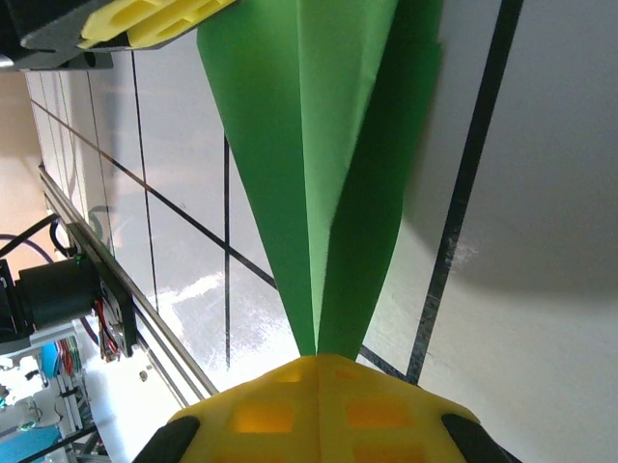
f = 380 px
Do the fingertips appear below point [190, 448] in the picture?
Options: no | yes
no
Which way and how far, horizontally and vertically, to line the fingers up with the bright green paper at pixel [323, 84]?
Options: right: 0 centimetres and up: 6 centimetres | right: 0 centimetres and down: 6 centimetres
right: 0 centimetres and up: 6 centimetres
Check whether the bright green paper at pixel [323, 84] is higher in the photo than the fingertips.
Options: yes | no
yes
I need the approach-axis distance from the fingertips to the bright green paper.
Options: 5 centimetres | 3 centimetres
3 centimetres
